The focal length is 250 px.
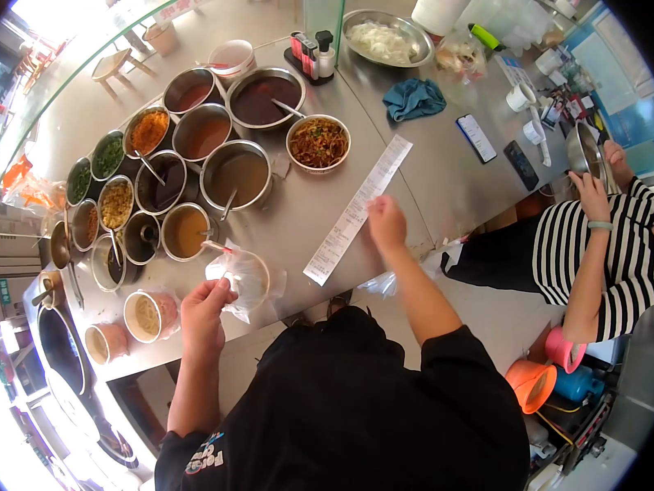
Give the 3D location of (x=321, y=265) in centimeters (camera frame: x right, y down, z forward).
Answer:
(-1.2, 4.5, 57.2)

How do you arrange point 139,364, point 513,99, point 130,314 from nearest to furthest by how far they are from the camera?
point 130,314, point 139,364, point 513,99

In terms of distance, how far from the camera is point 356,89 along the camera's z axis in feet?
2.308

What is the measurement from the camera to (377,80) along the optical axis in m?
0.703

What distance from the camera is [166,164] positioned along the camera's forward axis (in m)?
0.546

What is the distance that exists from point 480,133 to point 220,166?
28.81 inches

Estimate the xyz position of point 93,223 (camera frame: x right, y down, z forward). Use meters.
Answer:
(-0.723, -0.076, 0.534)

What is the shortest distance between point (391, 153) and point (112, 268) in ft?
2.709

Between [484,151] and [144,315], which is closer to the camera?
[144,315]

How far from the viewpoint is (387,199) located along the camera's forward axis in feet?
1.633

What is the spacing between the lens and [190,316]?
0.993 feet

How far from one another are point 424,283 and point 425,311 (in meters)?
0.048

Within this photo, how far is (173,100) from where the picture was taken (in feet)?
1.705

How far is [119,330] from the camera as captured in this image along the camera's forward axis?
522 mm

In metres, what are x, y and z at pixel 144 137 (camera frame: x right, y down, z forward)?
(-0.497, -0.306, 0.516)

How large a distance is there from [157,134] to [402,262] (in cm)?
69.8

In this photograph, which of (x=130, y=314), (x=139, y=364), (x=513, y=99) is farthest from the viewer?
(x=513, y=99)

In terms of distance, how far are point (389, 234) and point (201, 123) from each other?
53.4cm

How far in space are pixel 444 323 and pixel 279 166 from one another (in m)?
0.478

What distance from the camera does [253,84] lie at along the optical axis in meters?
0.579

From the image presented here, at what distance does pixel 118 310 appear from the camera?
54.3cm
